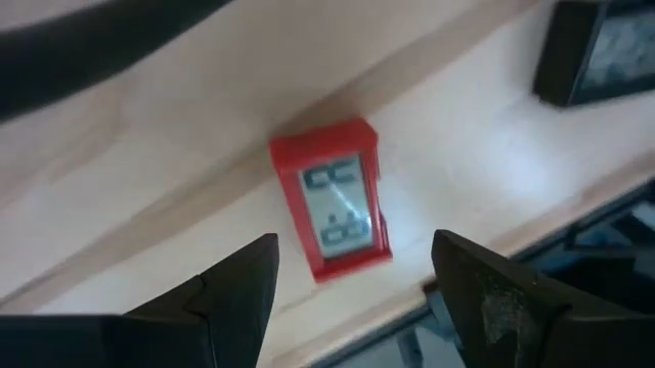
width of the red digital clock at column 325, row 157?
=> Maybe 3.3 centimetres.
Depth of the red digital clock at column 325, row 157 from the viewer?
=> Looks like 11.2 centimetres.
